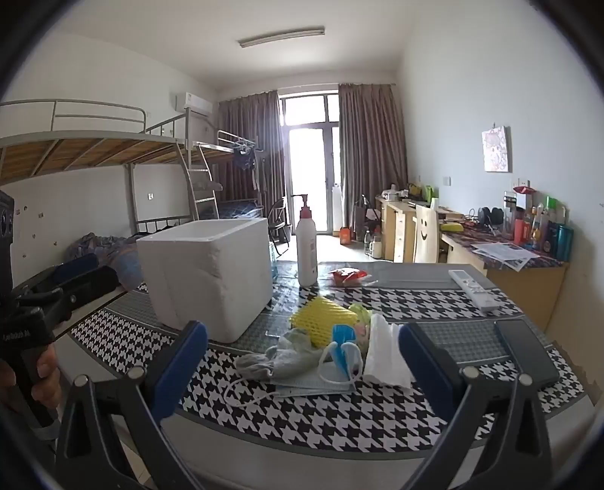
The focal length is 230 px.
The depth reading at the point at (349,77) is 3.06 meters.
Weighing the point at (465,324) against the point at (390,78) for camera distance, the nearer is the point at (465,324).
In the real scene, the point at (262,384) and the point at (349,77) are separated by 4.39 meters, point to point.
